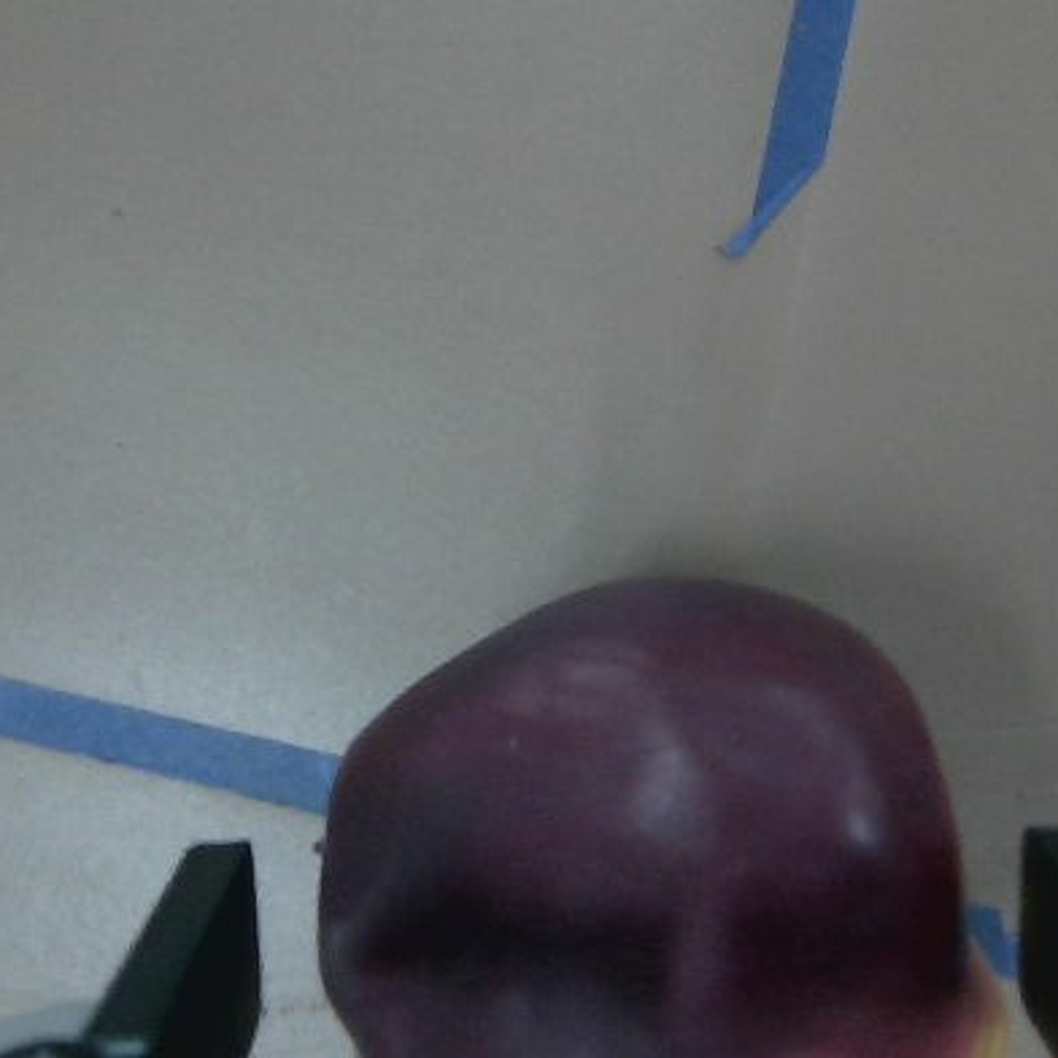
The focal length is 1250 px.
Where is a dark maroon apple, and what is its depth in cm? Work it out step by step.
Pixel: (643, 829)
Endpoints: (330, 819), (951, 819)
Size in the image = 951 - 330 = 621 px
Actual size: about 8.2 cm
Depth = focal length * actual size / size in the image = 1250 * 8.2 / 621 = 16.5 cm
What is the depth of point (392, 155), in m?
0.22
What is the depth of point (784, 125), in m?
0.21
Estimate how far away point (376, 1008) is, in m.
0.16
